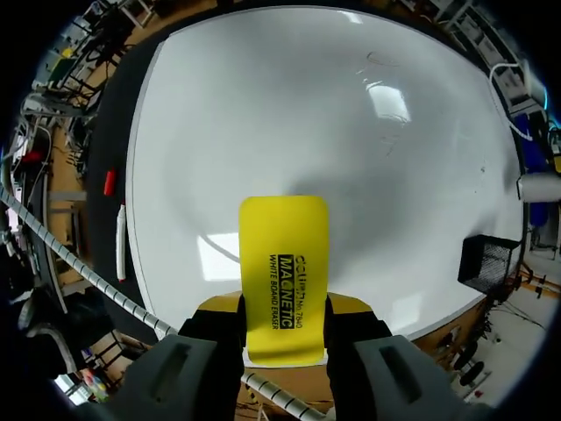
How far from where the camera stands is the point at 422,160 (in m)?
0.175

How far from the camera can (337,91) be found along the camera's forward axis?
0.176 meters

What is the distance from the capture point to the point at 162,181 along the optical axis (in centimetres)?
18.5

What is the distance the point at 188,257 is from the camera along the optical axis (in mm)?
187

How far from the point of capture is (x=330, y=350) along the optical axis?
0.061m

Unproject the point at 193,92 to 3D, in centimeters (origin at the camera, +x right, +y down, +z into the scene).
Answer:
(-12.0, -15.9, 18.0)

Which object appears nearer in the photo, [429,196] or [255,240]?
[255,240]

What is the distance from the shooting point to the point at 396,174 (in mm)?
177

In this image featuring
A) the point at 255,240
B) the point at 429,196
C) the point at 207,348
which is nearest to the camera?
the point at 207,348

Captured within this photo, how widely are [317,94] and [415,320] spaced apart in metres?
0.325

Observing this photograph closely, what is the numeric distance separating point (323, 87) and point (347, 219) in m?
0.155

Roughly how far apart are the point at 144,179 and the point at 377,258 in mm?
299

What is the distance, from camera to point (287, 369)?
0.191 m

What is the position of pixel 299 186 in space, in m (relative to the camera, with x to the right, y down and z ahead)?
(0.014, -0.028, 0.181)

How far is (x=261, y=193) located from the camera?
0.182 m

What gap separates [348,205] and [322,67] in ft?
0.582

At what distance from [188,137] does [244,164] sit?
0.083 metres

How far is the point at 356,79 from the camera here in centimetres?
17.4

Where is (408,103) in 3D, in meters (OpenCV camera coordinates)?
(0.163, -0.147, 0.172)

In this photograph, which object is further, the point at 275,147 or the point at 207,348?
the point at 275,147

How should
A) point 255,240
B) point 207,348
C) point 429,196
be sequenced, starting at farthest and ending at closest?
point 429,196
point 255,240
point 207,348

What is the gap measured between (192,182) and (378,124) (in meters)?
0.220
